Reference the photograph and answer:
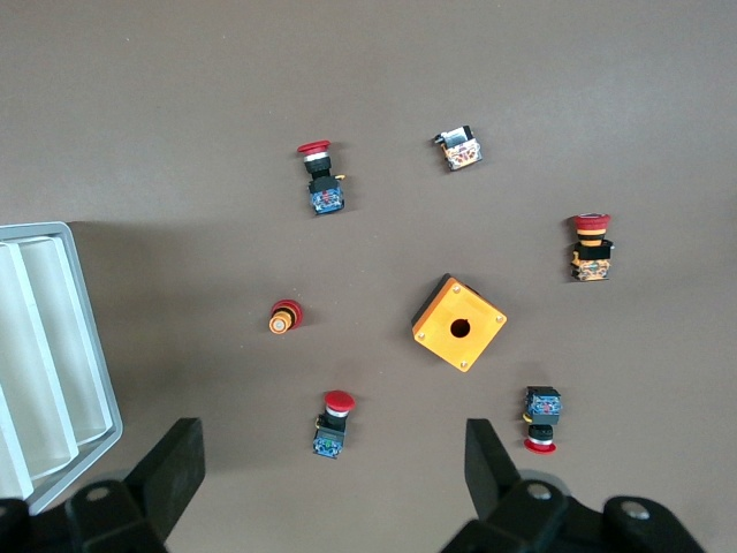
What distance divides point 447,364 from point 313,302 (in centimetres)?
18.4

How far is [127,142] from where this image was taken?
51.4cm

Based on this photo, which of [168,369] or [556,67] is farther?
[168,369]

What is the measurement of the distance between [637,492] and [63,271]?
2.539 feet

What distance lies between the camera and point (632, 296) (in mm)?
537

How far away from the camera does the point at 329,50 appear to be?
490mm

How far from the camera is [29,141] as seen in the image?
516 mm

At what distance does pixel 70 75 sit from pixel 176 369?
364mm

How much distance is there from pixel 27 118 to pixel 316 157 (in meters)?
0.34

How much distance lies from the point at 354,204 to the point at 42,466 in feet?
1.43

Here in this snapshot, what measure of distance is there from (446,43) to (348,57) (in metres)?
0.11

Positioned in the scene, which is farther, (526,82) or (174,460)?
(526,82)

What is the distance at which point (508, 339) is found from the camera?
55.1 centimetres

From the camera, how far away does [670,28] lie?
18.84 inches

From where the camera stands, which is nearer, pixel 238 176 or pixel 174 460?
pixel 174 460

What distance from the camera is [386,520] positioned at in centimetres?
60.8

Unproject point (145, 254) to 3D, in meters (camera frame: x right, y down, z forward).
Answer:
(-0.275, -0.033, 0.539)

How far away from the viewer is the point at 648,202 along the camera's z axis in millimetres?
515

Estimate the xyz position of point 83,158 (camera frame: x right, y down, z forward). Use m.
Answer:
(-0.338, -0.144, 0.519)

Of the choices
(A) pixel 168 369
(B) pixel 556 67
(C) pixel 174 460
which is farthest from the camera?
(A) pixel 168 369

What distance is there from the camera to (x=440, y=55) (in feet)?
1.60

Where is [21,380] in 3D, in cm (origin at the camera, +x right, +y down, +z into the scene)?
(-35.6, 10.1, 44.9)

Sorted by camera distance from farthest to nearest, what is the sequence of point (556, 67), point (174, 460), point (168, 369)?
point (168, 369) → point (556, 67) → point (174, 460)
